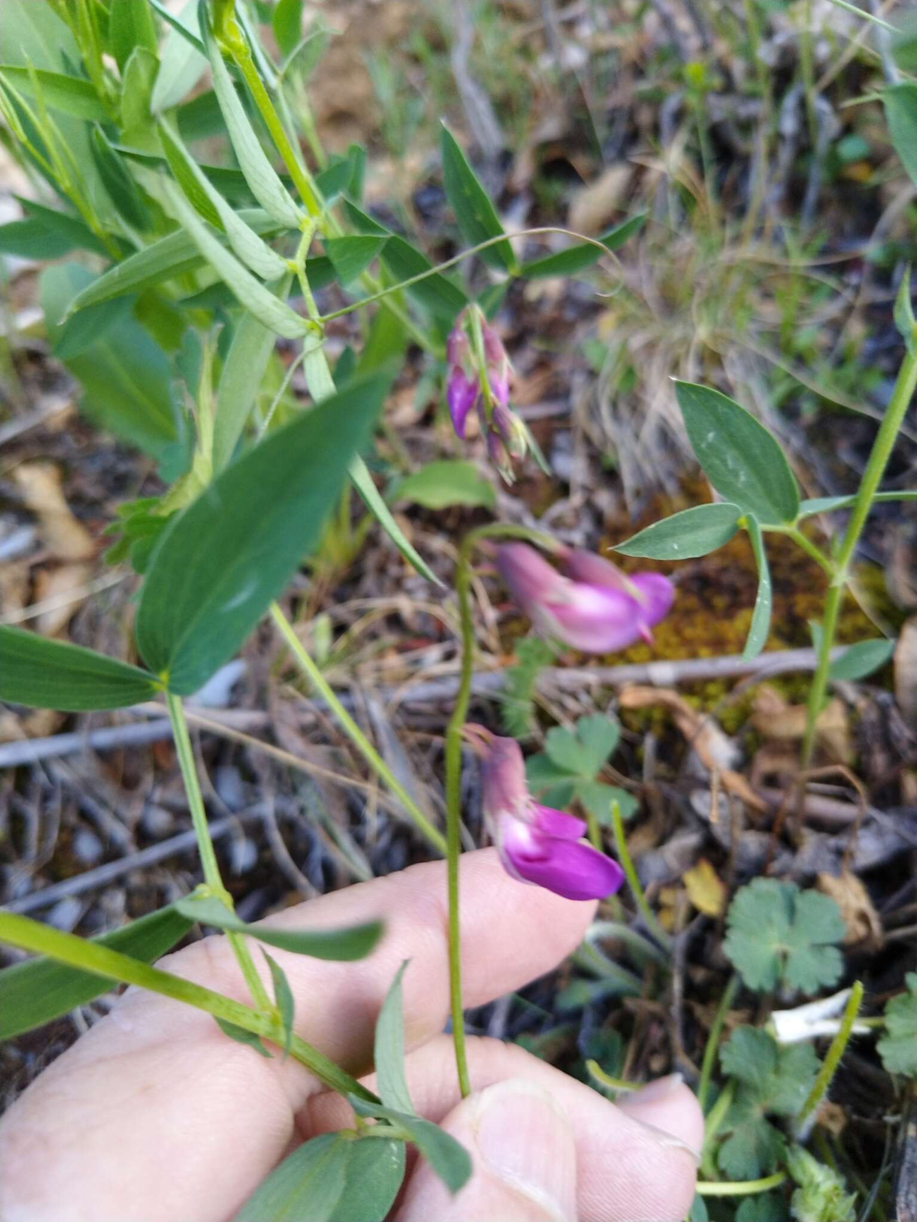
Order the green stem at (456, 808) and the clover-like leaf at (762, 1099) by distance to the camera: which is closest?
The green stem is closest.

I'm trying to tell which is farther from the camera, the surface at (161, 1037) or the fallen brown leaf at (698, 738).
It's the fallen brown leaf at (698, 738).

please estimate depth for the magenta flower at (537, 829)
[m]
Somewhere near 0.162 meters.

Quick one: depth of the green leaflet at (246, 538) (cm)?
It's about 12.9 centimeters away.

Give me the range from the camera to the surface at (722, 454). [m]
Around 0.180 meters.

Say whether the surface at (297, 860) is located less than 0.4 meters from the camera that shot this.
Yes.

